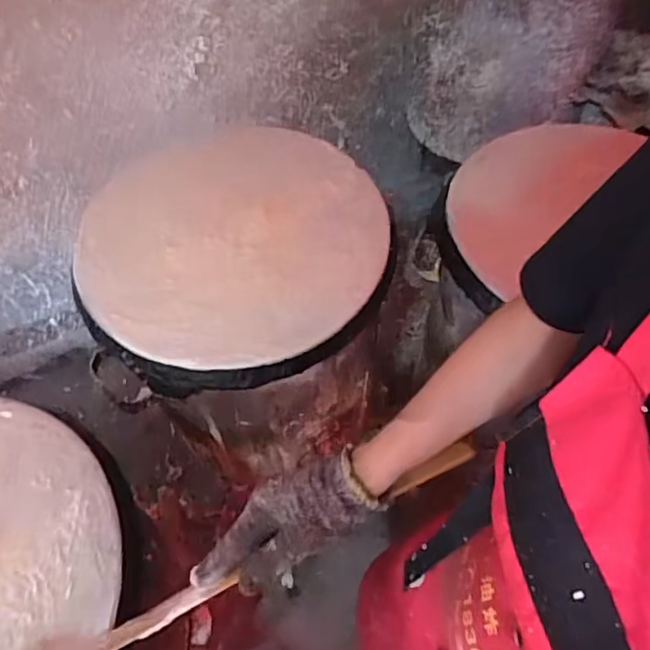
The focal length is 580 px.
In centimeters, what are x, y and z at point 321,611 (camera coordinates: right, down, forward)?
(-0.6, 58.6, 118.3)

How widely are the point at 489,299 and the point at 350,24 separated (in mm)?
859

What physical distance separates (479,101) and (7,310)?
113.3 centimetres

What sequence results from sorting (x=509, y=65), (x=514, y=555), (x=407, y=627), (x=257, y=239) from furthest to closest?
(x=509, y=65)
(x=257, y=239)
(x=407, y=627)
(x=514, y=555)

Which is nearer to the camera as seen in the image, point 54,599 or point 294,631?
point 54,599

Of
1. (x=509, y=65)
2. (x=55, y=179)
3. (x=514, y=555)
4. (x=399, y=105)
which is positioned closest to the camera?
(x=514, y=555)

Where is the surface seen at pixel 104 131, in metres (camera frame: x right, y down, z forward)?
(-0.425, -0.372, 1.114)

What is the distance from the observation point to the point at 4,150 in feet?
3.51

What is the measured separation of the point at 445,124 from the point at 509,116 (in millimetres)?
118

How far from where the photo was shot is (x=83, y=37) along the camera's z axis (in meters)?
0.98

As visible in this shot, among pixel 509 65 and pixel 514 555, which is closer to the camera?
pixel 514 555

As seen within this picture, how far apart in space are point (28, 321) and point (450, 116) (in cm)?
107.1

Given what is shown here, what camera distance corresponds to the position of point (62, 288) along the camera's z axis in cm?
136.8

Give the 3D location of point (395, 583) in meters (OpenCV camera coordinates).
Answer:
(0.078, 0.286, 0.640)

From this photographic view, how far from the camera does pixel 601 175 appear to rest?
76.6 cm

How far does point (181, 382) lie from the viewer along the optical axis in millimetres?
620

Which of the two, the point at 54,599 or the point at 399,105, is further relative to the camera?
the point at 399,105

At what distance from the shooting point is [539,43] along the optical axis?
0.99 m

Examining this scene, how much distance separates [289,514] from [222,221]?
0.38 m

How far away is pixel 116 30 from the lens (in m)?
1.01

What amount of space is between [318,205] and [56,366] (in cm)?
103.1

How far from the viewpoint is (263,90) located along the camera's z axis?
1.22 metres

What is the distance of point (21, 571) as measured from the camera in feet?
1.60
